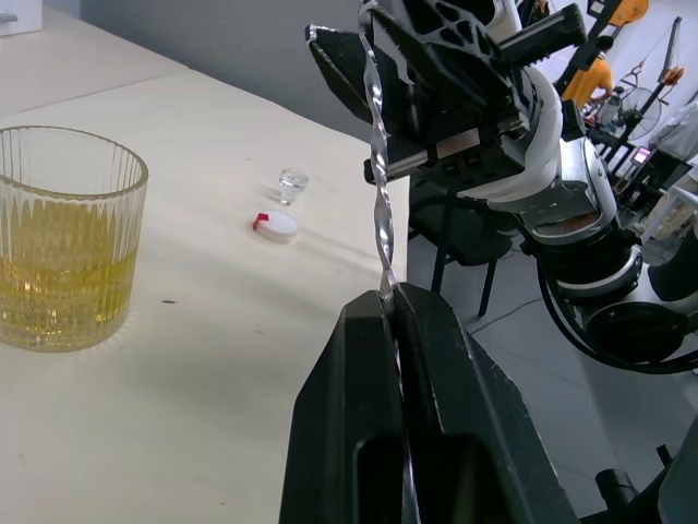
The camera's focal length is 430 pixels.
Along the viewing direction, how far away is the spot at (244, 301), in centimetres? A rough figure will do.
30
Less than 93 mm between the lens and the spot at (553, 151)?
nope
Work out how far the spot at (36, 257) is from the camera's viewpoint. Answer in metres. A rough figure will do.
0.20
